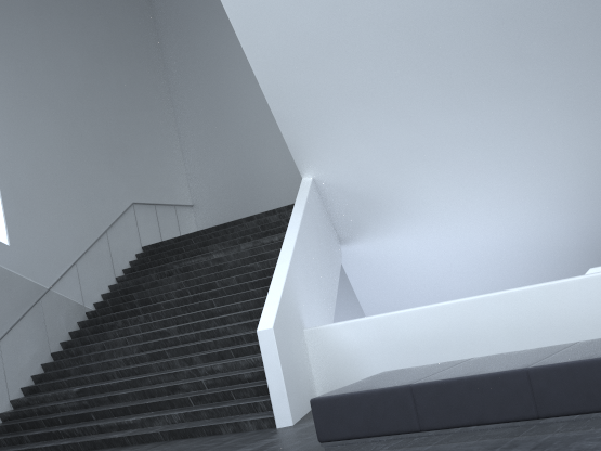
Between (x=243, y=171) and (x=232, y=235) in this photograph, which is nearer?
(x=232, y=235)

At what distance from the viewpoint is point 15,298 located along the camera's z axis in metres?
18.4

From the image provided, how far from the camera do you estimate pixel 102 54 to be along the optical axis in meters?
23.8

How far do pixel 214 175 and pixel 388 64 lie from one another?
12308mm

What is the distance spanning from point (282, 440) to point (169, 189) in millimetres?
15247

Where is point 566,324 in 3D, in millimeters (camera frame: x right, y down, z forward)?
(3289, 1220, 11900)

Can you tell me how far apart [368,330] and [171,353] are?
422 centimetres

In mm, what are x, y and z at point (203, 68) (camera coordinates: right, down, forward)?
(-2679, -4304, 26265)

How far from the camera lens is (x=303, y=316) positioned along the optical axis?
1445 centimetres

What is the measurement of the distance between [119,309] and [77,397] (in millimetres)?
3559

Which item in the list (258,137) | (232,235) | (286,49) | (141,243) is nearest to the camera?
(286,49)

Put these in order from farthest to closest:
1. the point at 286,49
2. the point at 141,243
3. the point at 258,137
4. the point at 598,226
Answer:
the point at 258,137 → the point at 141,243 → the point at 598,226 → the point at 286,49

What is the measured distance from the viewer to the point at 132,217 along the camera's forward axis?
76.9 feet

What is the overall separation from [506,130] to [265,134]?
438 inches

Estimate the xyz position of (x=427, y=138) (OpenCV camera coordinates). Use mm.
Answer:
(2089, -1439, 15774)

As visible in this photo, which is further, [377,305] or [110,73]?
[110,73]

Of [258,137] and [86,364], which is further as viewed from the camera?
[258,137]

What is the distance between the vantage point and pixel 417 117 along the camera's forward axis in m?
15.4

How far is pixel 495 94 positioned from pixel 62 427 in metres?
8.57

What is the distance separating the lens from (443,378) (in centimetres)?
876

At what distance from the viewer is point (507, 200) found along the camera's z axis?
647 inches

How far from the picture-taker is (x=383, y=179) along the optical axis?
56.7 feet

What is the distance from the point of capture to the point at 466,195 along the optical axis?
16.8 metres
